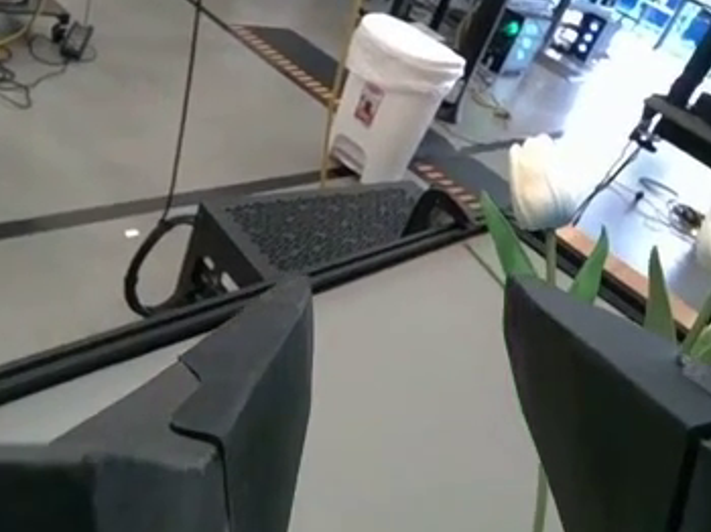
The maximum extent of the white tulip @ (x=547, y=193) is roughly 4.2 cm.
From the image, the width of the white tulip @ (x=547, y=193) is estimated at 2.9 cm.
The smooth leaf @ (x=514, y=254) sits 31.4 cm from the camera.
The distance from the camera to the white tulip @ (x=547, y=193) comes out to 30.7 cm.
